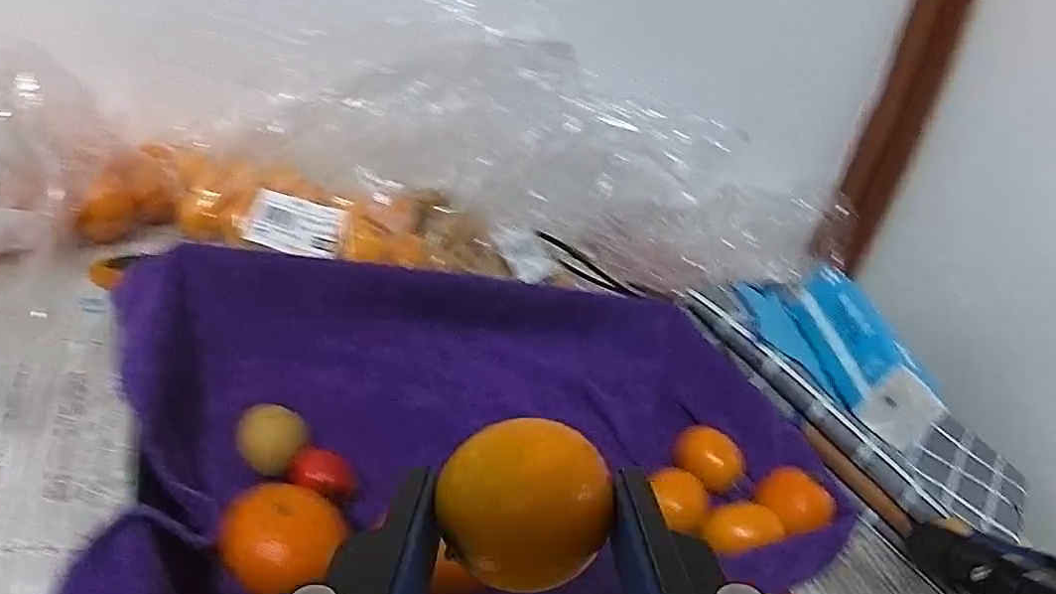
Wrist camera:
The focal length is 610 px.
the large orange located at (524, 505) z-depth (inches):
4
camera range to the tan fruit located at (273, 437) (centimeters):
21
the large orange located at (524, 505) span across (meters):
0.03
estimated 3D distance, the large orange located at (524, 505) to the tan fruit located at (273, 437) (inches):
6
